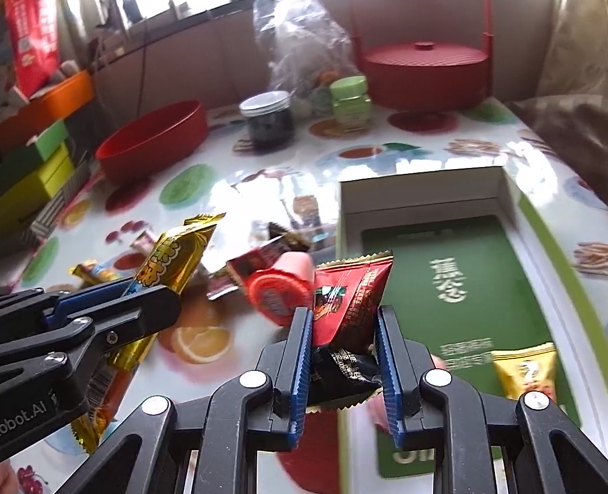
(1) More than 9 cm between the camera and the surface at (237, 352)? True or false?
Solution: True
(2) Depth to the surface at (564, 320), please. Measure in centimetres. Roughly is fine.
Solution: 16 cm
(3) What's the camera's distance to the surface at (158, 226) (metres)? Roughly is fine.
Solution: 0.35 m
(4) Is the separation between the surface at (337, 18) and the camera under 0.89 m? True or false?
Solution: True
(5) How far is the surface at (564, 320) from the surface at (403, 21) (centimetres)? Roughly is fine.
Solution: 61 cm
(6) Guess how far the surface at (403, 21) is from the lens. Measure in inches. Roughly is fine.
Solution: 20 in
